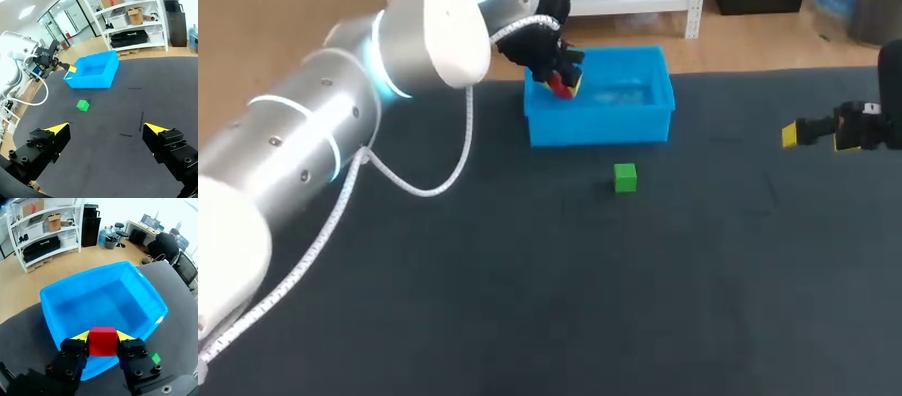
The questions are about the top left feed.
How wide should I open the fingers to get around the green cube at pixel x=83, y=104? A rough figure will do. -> 42 mm
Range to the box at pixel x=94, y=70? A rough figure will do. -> 515 mm
